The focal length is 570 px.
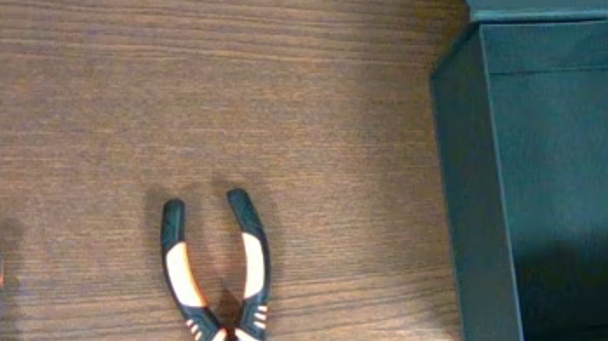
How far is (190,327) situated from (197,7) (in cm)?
19.4

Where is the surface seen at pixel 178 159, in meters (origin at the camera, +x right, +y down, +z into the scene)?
(-0.072, -0.006, 0.351)

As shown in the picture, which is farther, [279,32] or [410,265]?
[279,32]

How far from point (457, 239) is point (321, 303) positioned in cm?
9.2

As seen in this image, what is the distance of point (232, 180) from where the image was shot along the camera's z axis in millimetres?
350

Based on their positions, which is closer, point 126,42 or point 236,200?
point 236,200

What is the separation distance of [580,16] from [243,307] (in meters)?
0.246

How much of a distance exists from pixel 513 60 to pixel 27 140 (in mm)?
291

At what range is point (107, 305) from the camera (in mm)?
333

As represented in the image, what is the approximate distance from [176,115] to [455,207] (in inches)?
6.94

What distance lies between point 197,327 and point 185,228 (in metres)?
0.059

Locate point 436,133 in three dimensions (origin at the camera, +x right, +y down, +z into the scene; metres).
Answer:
(0.086, -0.024, 0.362)

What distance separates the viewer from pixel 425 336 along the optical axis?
0.338 meters

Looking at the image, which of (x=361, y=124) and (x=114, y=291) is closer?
(x=114, y=291)

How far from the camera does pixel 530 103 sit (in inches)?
14.46

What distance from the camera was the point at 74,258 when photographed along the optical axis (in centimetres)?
33.7

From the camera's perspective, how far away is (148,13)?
36.7 centimetres

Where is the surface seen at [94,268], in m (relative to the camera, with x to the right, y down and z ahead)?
(-0.117, 0.057, 0.336)

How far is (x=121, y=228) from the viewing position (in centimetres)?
34.1

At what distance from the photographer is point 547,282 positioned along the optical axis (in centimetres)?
34.6

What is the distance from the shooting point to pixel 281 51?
1.203ft
